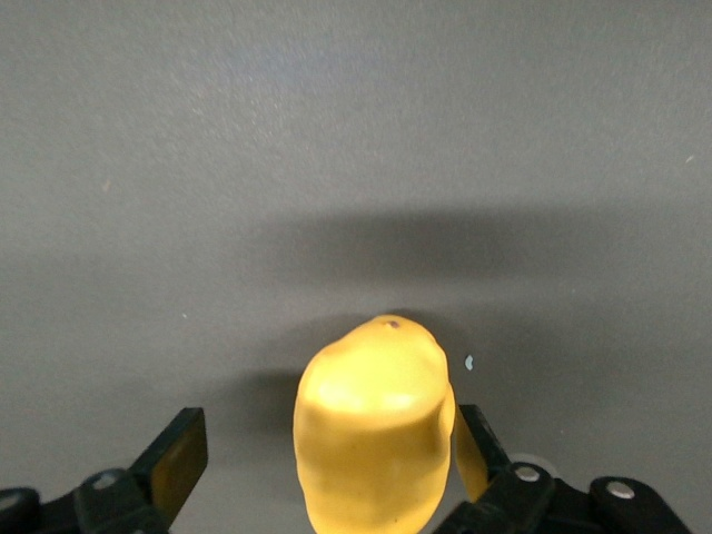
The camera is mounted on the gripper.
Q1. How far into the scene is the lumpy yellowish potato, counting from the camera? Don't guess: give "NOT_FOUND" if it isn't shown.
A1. The camera is 0.132 m from the lumpy yellowish potato.

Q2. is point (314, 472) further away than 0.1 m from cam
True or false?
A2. True.

